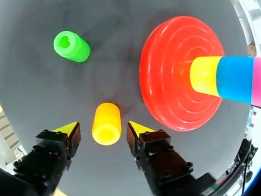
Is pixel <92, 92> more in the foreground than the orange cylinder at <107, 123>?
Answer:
nope
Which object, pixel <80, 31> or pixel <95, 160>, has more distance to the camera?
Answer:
Pixel <95, 160>, it's more distant.
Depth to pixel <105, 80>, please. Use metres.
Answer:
Close to 0.137 meters.
